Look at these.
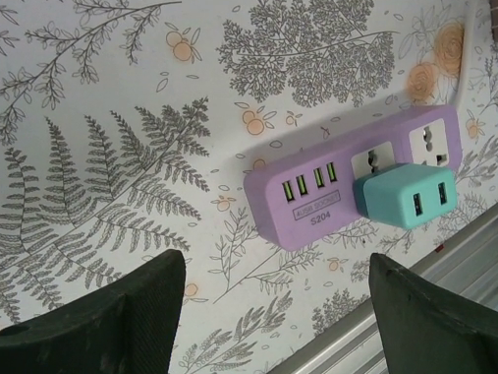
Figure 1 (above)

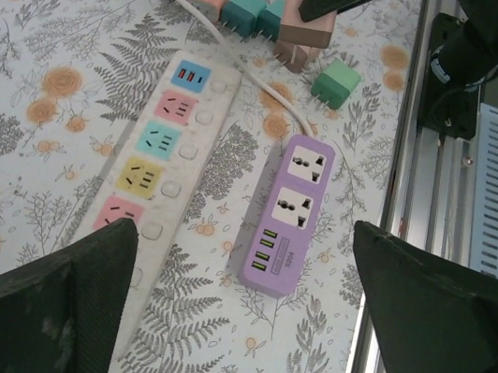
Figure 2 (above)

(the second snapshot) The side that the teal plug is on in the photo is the right.
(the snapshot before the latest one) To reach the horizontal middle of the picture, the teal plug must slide left.
